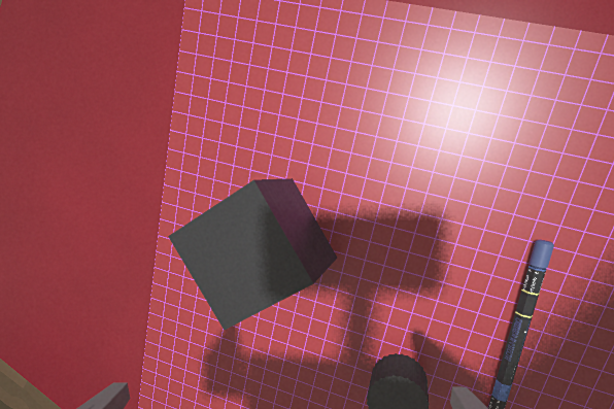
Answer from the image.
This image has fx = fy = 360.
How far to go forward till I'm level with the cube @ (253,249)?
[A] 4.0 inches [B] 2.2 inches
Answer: B
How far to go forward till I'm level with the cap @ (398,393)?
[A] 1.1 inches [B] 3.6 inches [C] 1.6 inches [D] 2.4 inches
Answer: D
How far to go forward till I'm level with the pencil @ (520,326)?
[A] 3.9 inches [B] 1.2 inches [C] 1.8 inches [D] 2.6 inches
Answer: D
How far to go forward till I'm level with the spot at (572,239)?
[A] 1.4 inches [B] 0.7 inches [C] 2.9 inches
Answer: C
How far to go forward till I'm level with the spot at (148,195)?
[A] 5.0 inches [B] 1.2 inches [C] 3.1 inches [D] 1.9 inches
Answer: A
